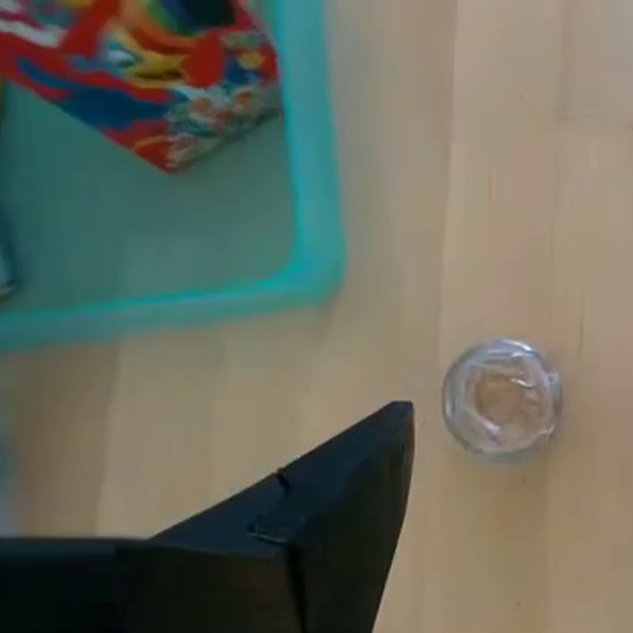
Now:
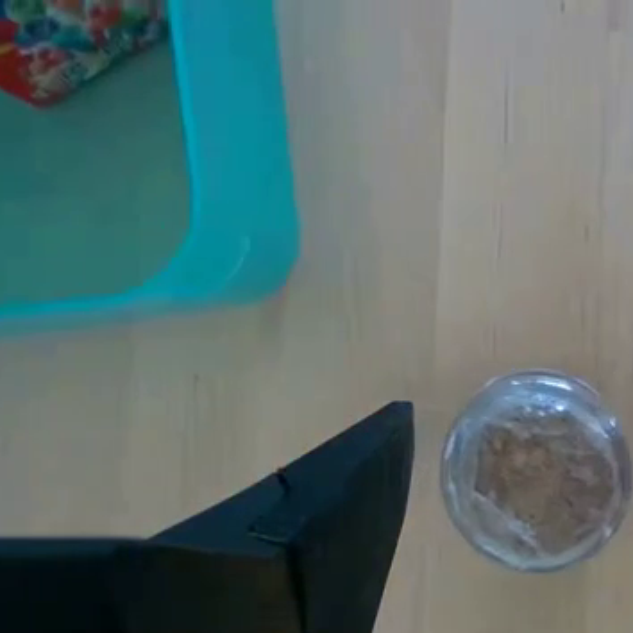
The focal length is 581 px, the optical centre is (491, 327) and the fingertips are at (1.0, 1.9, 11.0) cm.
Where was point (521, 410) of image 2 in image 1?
[493, 356]
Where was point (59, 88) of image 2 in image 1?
[185, 161]
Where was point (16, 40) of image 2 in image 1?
[167, 132]
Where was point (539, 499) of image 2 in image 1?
[504, 409]
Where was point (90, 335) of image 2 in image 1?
[200, 327]
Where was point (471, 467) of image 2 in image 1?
[461, 392]
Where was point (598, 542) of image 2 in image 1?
[540, 438]
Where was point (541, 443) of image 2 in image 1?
[506, 376]
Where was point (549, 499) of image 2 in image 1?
[510, 409]
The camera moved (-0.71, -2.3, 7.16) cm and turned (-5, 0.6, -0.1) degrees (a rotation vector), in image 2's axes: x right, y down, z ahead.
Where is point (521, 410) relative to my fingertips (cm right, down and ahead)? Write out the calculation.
In image 1: (493, 356)
Lens distortion: small
With the camera's turn undone = (493, 356) rotated by (5, -0.6, 0.1) degrees = (487, 305)
Disparity in y = 305 - 410 = -105 px
Pixels from centre = 305 - 327 = -22 px
Depth = (focal length · move down - pixels from centre · move ahead) / disparity = (581 · (-2.3) - (-22) · 7.16) / (-105) = (-1336.3 - (-157.52)) / (-105) = -1178.78 / (-105) = 11.2 cm
Right of the camera = (x - centre x) · depth / focal length = (521 - 491) · 11.2 / 581 = 0.6 cm
Down from the camera = (y - centre y) · depth / focal length = (410 - 327) · 11.2 / 581 = 1.6 cm
From the fingertips = (right, down, depth) - fingertips = (0.6, 1.6, 11.2) - (1.0, 1.9, 11.0) = (-0.4, -0.3, 0.2) cm
Between the fingers? yes
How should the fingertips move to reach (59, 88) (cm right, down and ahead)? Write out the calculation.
In image 1: (185, 161)
Lens distortion: small
With the camera's turn undone = (185, 161) rotated by (5, -0.6, 0.1) degrees = (168, 103)
Disparity in x = 168 - 59 = 109 px
Pixels from centre = 168 - 491 = -323 px
Depth = (focal length · move right - pixels from centre · move ahead) / disparity = (581 · (-0.71) - (-323) · 7.16) / 109 = (-412.51 - (-2312.68)) / 109 = 1900.17 / 109 = 17.4 cm
Right of the camera ≈ -13.1 cm
Down from the camera ≈ -7.3 cm
From the fingertips = (right, down, depth) - fingertips = (-13.1, -7.3, 17.4) - (1.0, 1.9, 11.0) = (-14.1, -9.2, 6.4) cm
Between the fingers? no
